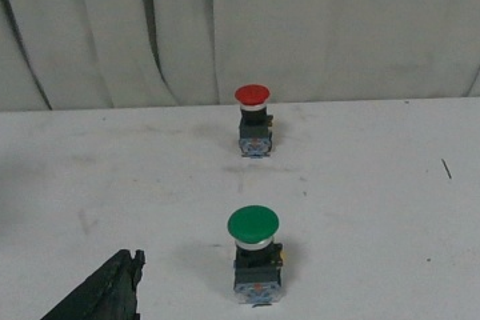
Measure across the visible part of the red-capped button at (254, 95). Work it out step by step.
Actual span ≈ 3.6 cm
Opposite edges: (235, 95), (268, 95)
Span in pixels = 268 - 235 = 33 px
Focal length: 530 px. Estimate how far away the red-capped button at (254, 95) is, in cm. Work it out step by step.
Depth = focal length × actual span / span in pixels = 530 × 3.6 / 33 = 57.8 cm
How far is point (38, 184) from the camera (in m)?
0.57
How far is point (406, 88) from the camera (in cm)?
69.7
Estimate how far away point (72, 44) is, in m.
0.65
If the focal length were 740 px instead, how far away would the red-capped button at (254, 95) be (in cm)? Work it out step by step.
Depth = focal length × actual span / span in pixels = 740 × 3.6 / 33 = 80.7 cm
